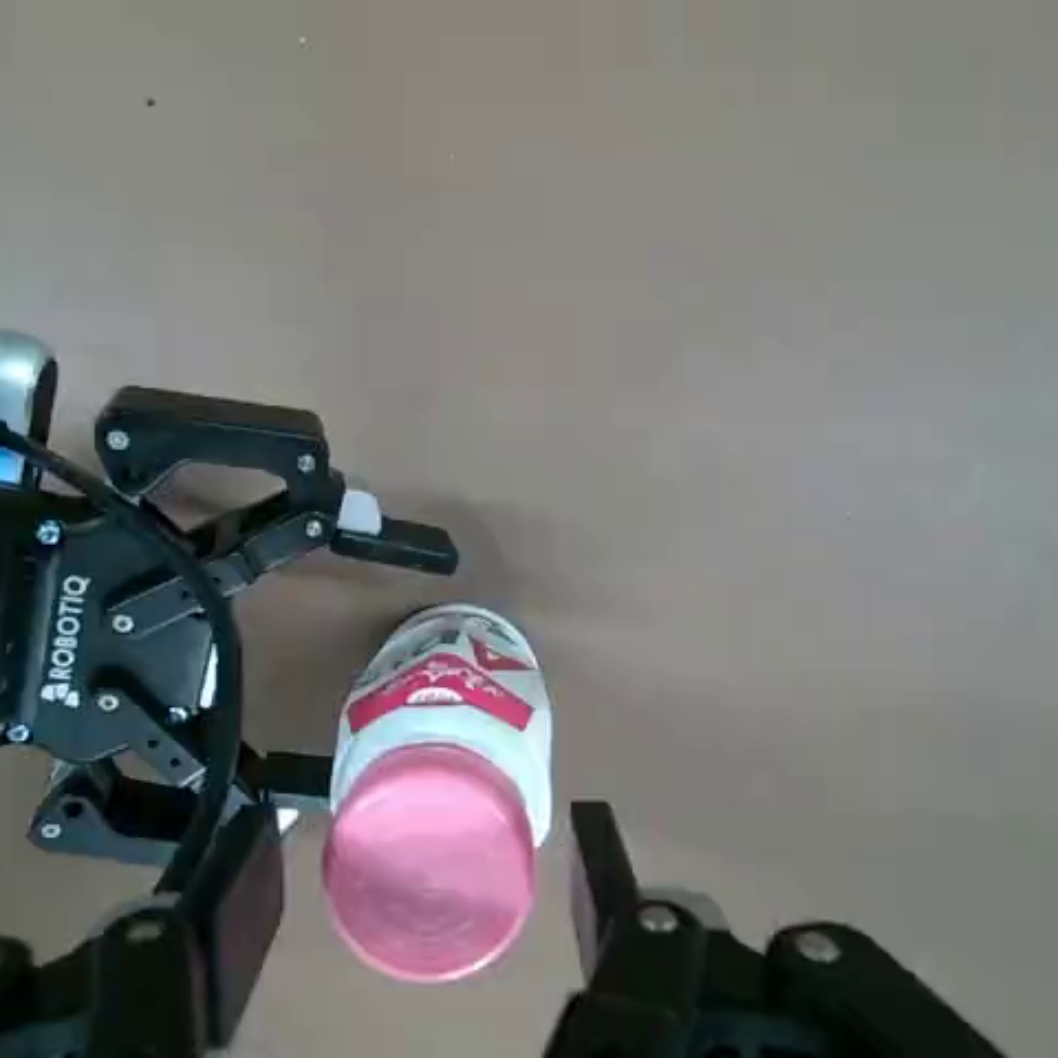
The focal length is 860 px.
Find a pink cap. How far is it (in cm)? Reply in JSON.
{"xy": [426, 860], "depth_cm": 14.3}
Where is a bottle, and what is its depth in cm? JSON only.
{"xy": [441, 770], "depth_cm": 14.6}
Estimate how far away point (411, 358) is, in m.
0.356
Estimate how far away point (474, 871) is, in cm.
14.2
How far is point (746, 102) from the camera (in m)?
0.354
